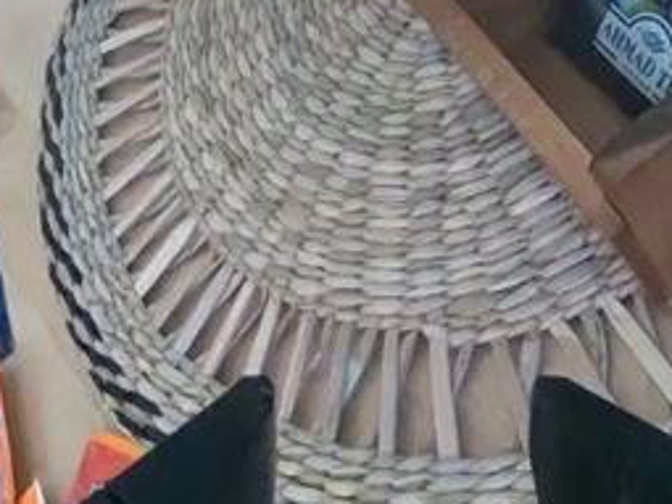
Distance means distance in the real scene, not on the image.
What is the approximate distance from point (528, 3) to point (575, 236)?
0.062 meters

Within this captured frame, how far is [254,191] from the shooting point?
28.6cm

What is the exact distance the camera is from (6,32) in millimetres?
408

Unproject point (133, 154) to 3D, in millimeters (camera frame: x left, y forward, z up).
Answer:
(77, 326, 37)

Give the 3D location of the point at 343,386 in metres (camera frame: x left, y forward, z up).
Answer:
(-0.002, 0.242, -0.038)

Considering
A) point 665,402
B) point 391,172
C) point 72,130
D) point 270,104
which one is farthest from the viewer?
point 72,130

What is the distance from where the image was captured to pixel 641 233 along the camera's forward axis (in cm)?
17.4

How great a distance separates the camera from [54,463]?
11.65 inches

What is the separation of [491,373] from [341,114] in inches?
3.97

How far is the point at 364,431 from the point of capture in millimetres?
234

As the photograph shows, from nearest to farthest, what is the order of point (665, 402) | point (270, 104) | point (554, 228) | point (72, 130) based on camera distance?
point (665, 402)
point (554, 228)
point (270, 104)
point (72, 130)

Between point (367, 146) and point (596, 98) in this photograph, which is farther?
point (367, 146)

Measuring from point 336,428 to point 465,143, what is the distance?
0.294 feet

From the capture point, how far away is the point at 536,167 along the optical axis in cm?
23.4

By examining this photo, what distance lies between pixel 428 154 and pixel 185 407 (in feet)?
0.354

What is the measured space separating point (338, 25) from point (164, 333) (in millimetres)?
119

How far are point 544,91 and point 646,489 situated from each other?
0.173 m

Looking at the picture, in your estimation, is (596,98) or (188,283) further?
(188,283)

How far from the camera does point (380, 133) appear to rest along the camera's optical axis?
0.872ft

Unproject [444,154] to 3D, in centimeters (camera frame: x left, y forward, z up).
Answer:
(-3.2, 25.1, 2.8)

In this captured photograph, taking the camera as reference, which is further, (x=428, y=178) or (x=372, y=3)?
(x=372, y=3)

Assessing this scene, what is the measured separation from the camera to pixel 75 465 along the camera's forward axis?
290 mm

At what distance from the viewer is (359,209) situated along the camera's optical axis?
260 mm
